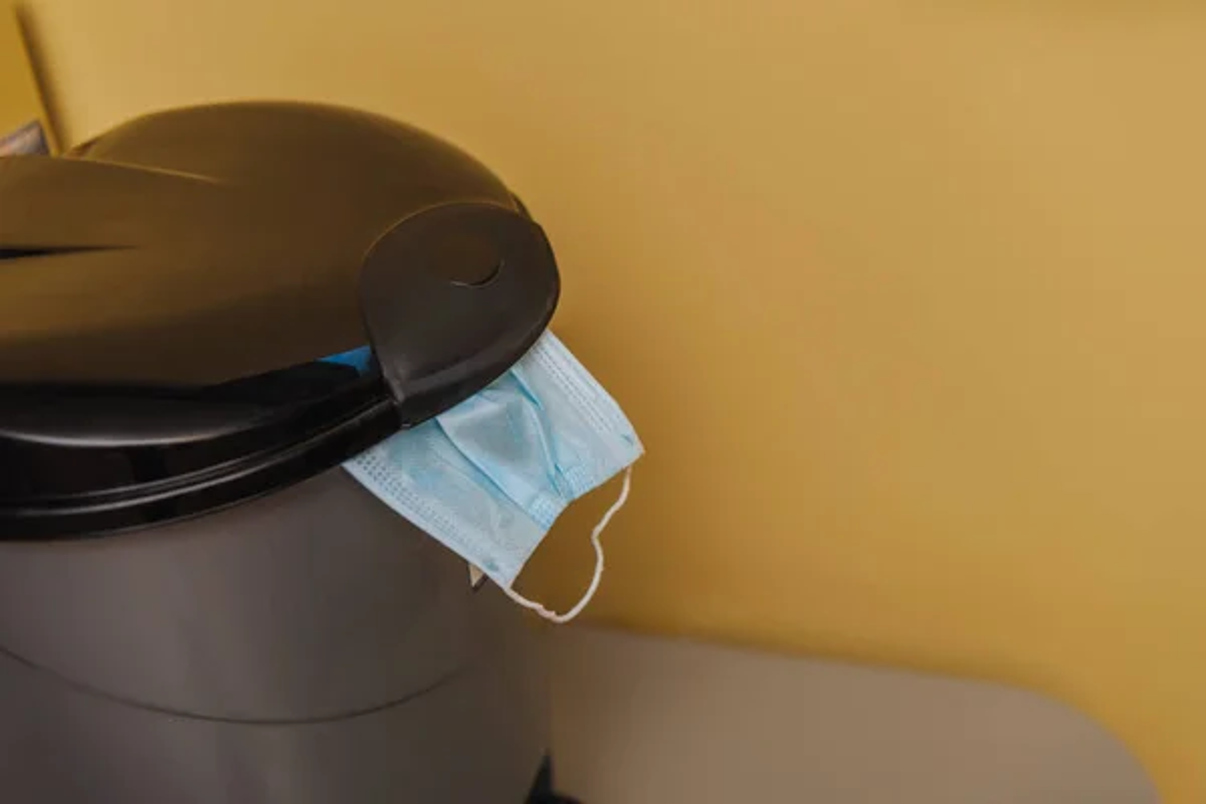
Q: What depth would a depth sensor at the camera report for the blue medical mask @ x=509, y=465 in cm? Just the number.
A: 71.3
